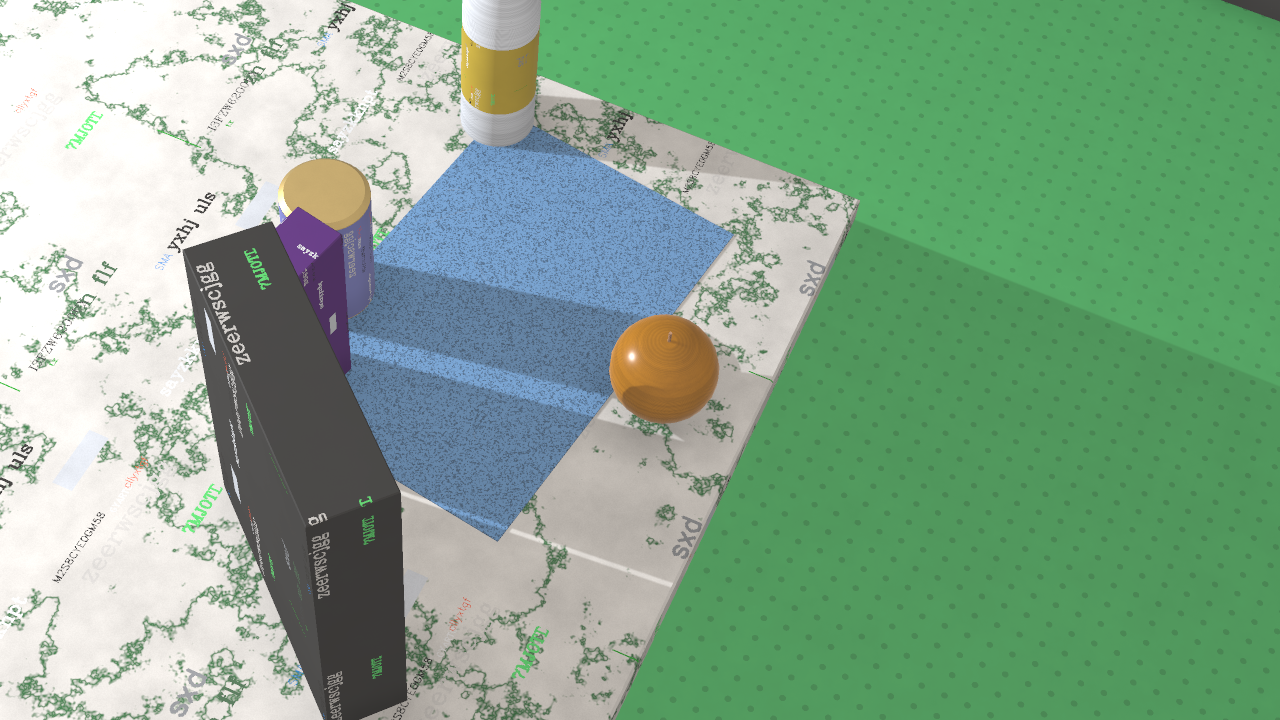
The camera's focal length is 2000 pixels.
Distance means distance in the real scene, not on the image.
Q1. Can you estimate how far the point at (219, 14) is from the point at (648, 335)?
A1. 0.51 m

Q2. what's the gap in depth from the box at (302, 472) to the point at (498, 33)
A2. 0.39 m

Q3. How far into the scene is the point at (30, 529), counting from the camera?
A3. 1.40 m

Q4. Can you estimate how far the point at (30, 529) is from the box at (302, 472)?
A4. 0.37 m

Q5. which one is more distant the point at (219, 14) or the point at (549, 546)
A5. the point at (219, 14)

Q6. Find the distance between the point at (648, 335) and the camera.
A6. 1.45 m

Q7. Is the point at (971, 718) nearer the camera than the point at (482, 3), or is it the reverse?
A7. the point at (482, 3)

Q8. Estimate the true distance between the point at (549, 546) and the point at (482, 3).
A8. 0.41 m

